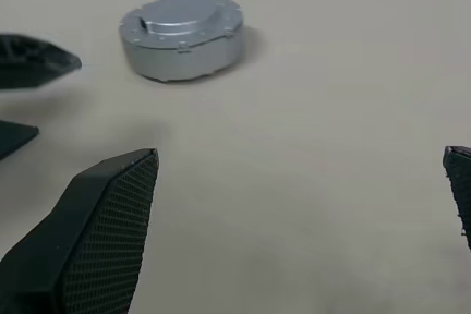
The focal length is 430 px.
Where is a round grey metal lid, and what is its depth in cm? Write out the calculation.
Position in the image: (200, 27)
Edges: (123, 41), (242, 34)
Apparent size = √((242 − 123)² + (41 − 34)²) = 119 px
Physical size ≈ 8.5 cm
Distance from the camera = focal length × physical size / apparent size = 430 × 8.5 / 119 = 30.7 cm
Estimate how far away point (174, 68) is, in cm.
29.7
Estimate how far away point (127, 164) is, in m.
0.086
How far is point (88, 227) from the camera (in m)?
0.066
